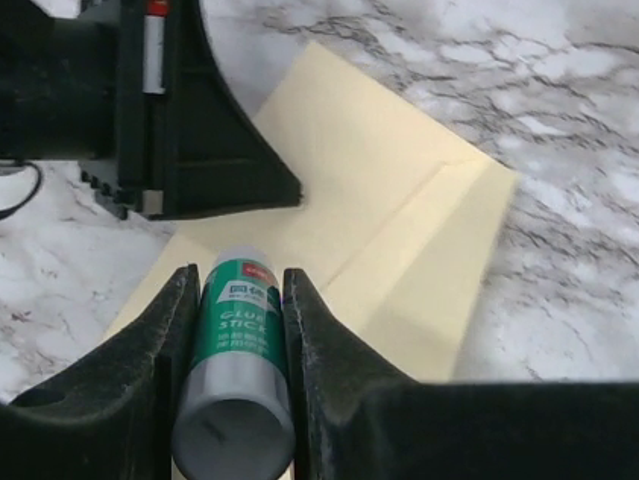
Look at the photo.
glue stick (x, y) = 237,344
